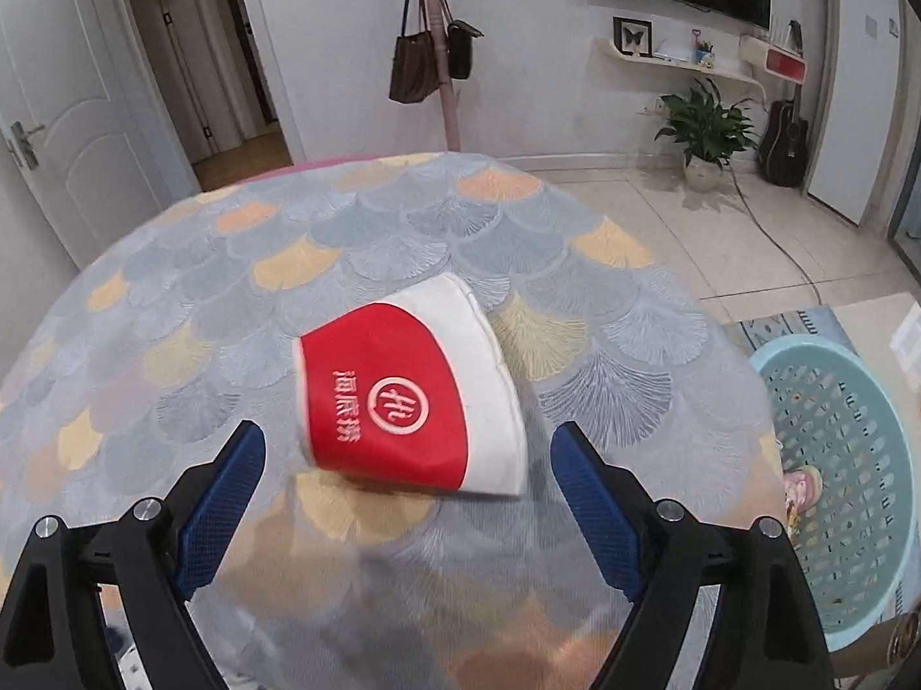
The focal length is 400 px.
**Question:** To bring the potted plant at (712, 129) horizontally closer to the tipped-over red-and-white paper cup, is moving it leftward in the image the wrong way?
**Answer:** no

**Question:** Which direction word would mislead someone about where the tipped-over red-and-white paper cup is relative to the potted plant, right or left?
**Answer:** right

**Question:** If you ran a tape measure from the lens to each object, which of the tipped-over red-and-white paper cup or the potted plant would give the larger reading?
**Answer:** the potted plant

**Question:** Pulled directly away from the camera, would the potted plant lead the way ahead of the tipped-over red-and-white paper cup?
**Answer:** yes

